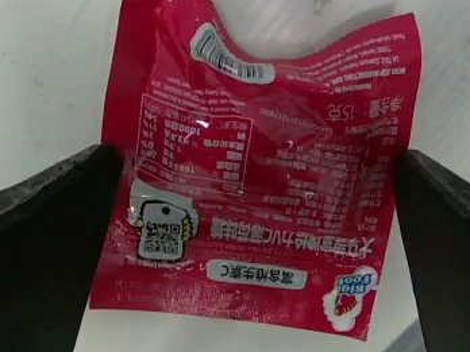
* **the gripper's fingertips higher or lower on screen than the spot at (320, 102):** lower
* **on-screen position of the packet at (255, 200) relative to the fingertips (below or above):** below
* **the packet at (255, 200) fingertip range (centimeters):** 1
